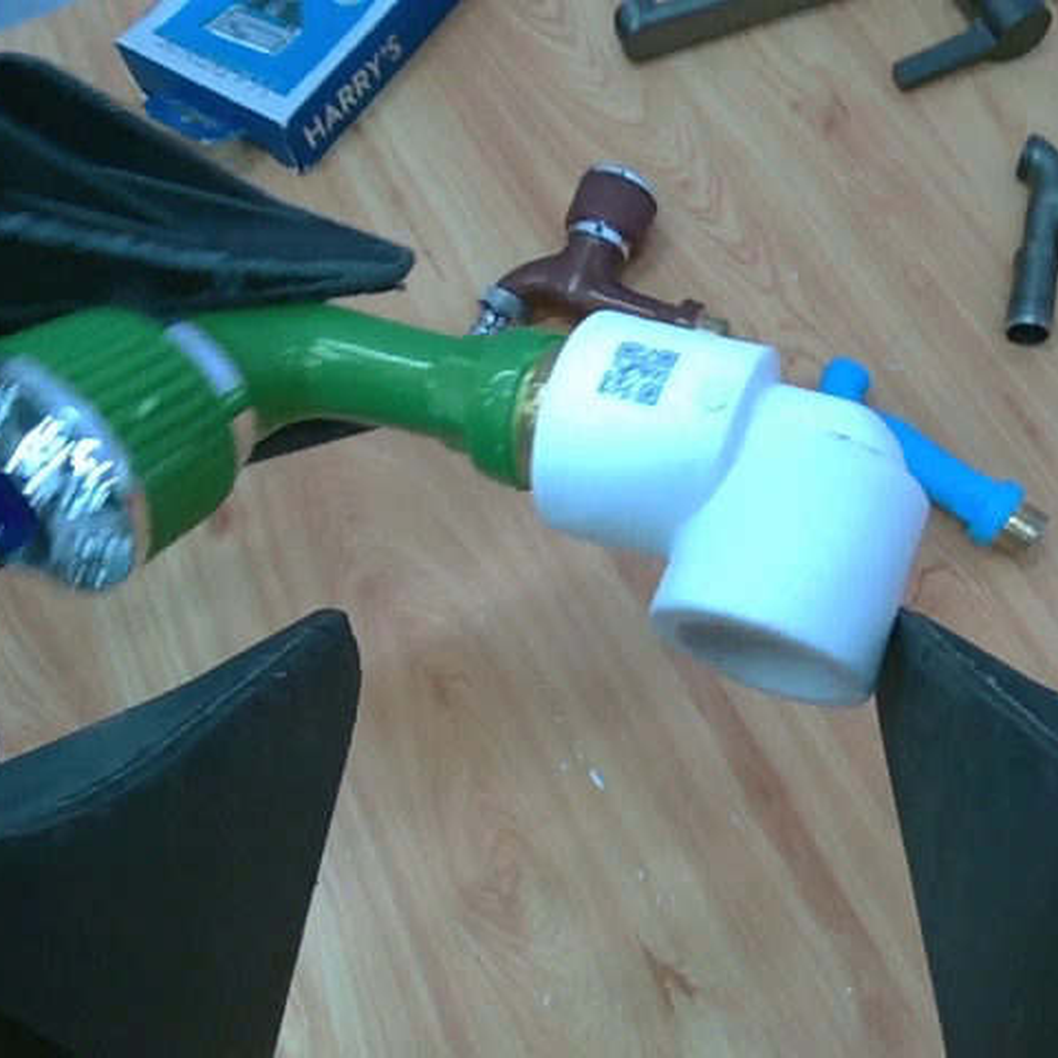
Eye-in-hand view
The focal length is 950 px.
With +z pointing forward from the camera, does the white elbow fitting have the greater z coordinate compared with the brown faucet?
No
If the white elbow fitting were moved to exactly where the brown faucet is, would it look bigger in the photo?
No
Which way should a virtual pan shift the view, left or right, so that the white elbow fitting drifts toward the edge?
Left
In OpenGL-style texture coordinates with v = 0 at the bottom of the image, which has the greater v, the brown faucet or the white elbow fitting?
The brown faucet
